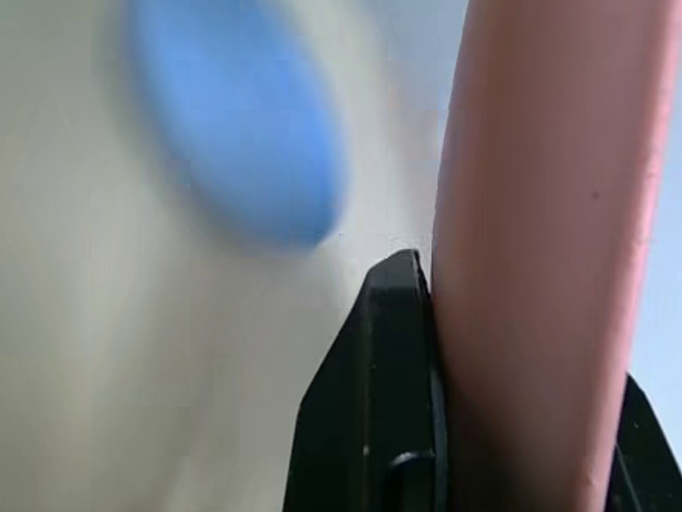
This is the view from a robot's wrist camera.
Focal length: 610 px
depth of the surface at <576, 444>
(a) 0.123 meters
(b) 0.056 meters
b

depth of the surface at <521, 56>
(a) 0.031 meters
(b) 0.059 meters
b

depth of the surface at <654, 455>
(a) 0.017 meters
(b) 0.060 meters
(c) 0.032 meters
b

